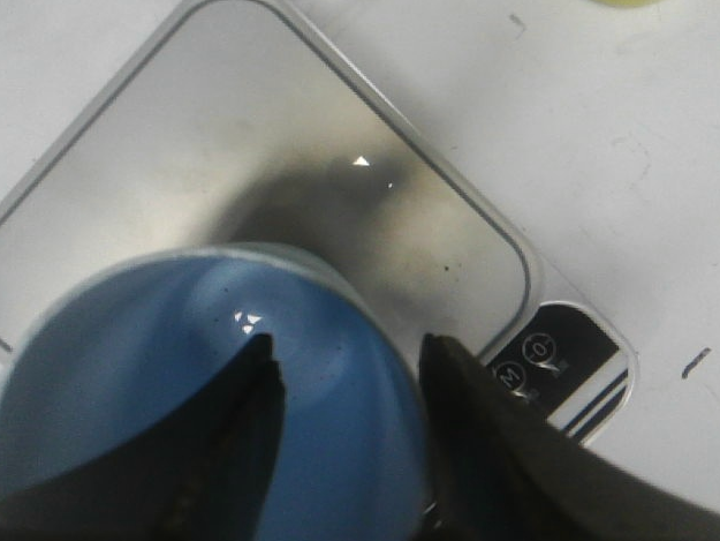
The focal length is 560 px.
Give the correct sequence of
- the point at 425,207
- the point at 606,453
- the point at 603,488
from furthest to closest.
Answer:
the point at 606,453, the point at 425,207, the point at 603,488

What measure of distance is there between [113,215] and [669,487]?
0.226m

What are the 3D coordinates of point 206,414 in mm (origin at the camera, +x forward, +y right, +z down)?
(88, -24, 22)

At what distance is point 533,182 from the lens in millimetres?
208

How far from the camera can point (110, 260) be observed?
0.560ft

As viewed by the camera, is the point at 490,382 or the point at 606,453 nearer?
the point at 490,382

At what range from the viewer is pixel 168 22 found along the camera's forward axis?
160 mm

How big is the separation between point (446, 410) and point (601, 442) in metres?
0.144

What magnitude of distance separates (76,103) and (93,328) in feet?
0.300

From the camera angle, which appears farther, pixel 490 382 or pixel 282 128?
pixel 282 128

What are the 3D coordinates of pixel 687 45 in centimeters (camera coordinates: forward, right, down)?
(20.2, 11.7, -8.1)

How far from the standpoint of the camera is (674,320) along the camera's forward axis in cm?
21.7

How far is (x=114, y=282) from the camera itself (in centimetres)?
15.6

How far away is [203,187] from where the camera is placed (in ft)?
0.549

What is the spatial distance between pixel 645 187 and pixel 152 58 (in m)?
0.174

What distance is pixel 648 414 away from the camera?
223 millimetres

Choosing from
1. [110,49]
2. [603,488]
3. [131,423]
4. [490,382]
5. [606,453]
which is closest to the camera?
[603,488]

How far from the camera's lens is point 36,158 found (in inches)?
7.80

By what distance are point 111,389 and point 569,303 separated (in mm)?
144

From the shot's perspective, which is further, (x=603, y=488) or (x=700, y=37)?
(x=700, y=37)

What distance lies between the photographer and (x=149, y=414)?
155 mm

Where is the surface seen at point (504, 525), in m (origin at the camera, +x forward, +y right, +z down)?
(0.080, 0.020, 0.035)
